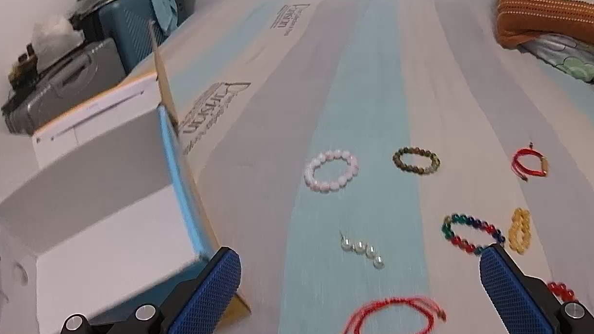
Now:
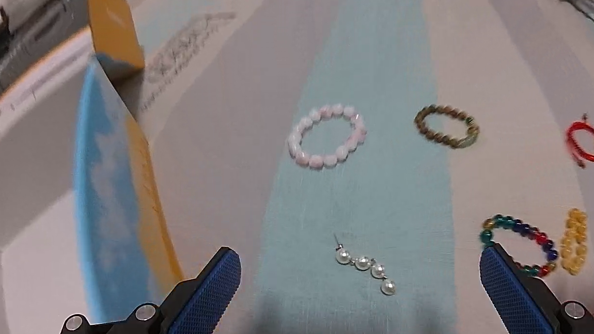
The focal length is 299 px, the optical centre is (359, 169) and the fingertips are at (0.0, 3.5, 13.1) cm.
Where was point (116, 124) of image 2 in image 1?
[180, 157]
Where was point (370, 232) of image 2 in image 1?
[364, 229]
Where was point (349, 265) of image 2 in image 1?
[350, 249]
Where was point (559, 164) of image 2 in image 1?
[506, 179]
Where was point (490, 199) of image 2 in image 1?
[449, 204]
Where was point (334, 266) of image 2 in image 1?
[340, 251]
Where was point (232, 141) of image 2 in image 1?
[262, 175]
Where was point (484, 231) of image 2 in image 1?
[445, 225]
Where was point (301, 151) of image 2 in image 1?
[314, 180]
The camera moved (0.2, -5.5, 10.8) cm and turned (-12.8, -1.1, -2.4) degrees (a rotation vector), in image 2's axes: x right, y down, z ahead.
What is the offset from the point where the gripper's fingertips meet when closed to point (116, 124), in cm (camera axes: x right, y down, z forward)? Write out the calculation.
Same point in image 1: (180, 157)
Lens distortion: too large to triangulate
Depth by eye ≈ 18.6 cm
Right of the camera ≈ -20.3 cm
Down from the camera ≈ -3.8 cm
Offset = (right, down, depth) - fingertips = (-20.3, -3.8, 18.6) - (0.0, 3.5, 13.1) = (-20.3, -7.3, 5.5) cm
Would the fingertips close on that exact spot? no
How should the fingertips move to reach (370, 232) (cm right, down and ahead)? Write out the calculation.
Same point in image 1: (364, 229)
Lens distortion: small
Without the rotation = (364, 229) rotated by (12.8, 1.1, 2.4) degrees = (369, 162)
Shift in y = 162 - 232 = -70 px
Pixels from centre = 162 - 169 = -7 px
Depth = (focal length × move down - pixels from centre × move ahead) / shift = (299 × (-5.5) - (-7) × 10.8) / (-70) = (-1644.5 - (-75.6)) / (-70) = -1568.9 / (-70) = 22.4 cm
Right of the camera = (x - centre x) × depth / focal length = (370 - 359) × 22.4 / 299 = 0.8 cm
Down from the camera = (y - centre y) × depth / focal length = (232 - 169) × 22.4 / 299 = 4.7 cm
Offset = (right, down, depth) - fingertips = (0.8, 4.7, 22.4) - (0.0, 3.5, 13.1) = (0.8, 1.2, 9.3) cm
Would the fingertips close on that exact spot? no
